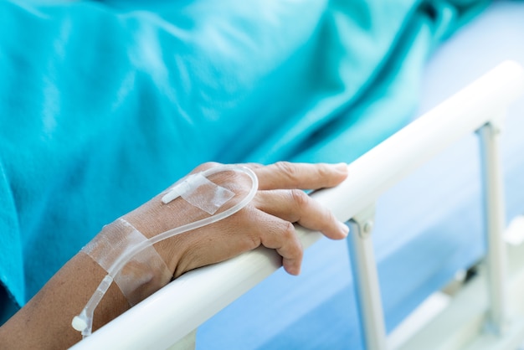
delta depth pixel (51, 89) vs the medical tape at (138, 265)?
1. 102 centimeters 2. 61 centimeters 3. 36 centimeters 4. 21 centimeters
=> 4.
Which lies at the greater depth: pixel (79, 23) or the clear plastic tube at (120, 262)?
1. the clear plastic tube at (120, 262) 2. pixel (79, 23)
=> 2.
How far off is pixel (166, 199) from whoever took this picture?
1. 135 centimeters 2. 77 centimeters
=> 2.
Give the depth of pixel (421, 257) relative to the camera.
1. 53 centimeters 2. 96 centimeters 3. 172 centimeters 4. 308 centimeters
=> 2.
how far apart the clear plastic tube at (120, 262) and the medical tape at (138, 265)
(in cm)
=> 2 centimeters.
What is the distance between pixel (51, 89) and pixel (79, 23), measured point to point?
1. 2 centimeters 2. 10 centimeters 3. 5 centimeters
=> 2.
